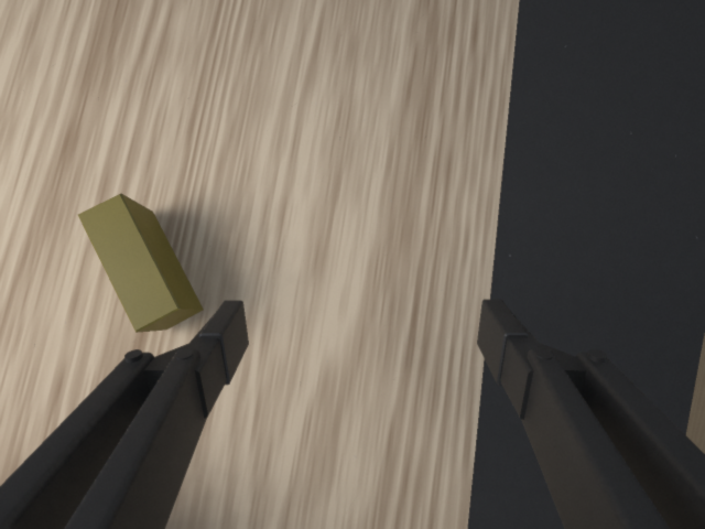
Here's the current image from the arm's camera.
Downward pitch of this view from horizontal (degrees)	82
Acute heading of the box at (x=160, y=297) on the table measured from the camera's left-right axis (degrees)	61
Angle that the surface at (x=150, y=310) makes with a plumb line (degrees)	90
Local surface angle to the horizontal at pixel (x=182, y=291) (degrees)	90
